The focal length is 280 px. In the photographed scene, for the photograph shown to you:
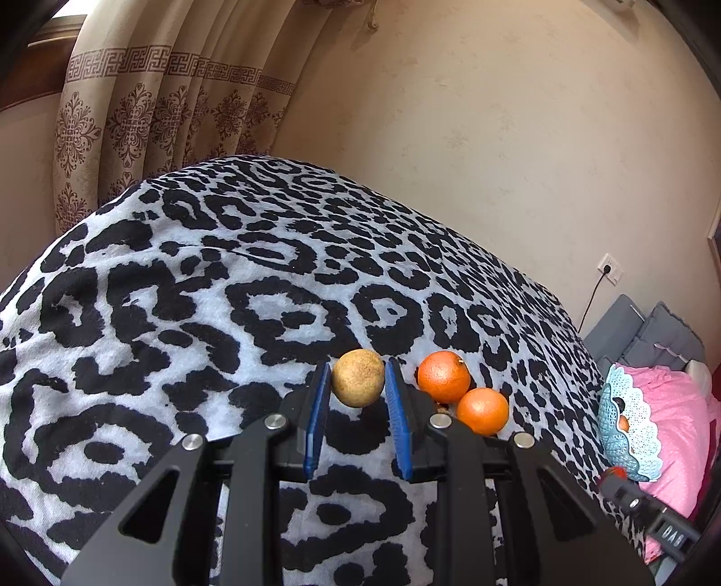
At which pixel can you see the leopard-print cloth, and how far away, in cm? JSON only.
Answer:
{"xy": [225, 293], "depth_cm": 17.7}

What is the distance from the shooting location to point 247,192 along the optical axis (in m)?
0.28

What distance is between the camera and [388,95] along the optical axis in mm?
793

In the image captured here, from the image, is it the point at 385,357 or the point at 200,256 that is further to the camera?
the point at 385,357

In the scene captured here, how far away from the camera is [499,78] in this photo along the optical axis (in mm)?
660

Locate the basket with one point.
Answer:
[631,432]

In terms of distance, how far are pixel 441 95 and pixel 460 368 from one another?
979mm

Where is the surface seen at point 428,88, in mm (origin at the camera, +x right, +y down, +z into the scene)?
(251, -738, 750)

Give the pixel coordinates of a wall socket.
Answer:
(609, 269)

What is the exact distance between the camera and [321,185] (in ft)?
1.31

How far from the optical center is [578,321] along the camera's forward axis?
40.97 inches

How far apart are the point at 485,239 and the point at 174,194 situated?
1.03 m

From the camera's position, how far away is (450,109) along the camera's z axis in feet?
2.54

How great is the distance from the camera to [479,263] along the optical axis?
450 millimetres

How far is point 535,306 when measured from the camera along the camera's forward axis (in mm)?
443

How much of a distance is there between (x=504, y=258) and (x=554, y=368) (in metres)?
0.81

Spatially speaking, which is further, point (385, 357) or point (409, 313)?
point (409, 313)

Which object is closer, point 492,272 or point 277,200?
point 277,200

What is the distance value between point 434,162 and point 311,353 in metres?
0.93

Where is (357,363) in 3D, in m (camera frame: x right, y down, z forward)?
(0.000, 0.030, 0.122)
